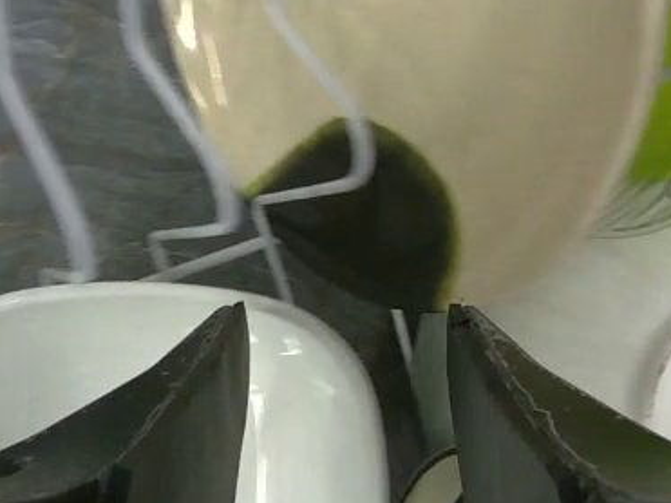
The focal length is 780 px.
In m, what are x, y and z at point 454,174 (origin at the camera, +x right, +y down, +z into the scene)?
(0.028, -0.018, 0.180)

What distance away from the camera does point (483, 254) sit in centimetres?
17.2

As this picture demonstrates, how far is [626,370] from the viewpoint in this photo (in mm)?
190

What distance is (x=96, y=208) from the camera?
23.1 cm

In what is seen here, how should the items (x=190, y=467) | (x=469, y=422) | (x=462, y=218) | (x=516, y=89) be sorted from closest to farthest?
(x=190, y=467) → (x=469, y=422) → (x=516, y=89) → (x=462, y=218)

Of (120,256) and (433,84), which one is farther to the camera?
(120,256)

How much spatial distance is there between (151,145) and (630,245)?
0.456 feet

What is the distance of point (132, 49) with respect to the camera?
231mm

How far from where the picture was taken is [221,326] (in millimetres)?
128

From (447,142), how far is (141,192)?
10.1 cm

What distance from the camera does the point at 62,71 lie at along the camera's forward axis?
22.5cm

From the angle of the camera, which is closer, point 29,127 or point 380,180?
point 380,180

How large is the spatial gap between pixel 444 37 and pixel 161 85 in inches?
3.91

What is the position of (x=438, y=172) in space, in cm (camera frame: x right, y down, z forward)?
(2.4, -1.9, 18.4)

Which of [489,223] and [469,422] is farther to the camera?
[489,223]

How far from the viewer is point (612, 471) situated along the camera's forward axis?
0.240 ft

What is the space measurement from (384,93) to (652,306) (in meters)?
0.085

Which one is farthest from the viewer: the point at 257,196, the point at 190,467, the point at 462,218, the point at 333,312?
the point at 333,312

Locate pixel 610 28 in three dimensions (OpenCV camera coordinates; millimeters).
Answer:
(47, -38, 131)

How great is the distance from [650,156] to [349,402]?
9.6 cm

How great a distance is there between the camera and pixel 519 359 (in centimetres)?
11.3

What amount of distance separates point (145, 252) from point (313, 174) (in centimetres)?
6.2

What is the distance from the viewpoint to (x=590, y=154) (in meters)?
0.141
